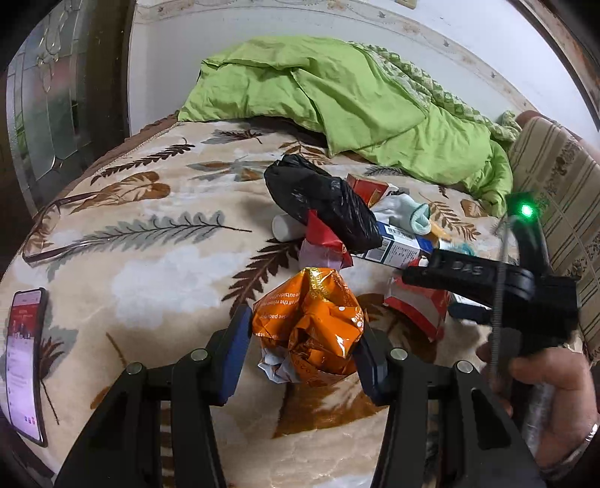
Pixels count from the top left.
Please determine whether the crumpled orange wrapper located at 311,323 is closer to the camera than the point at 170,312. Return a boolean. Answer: True
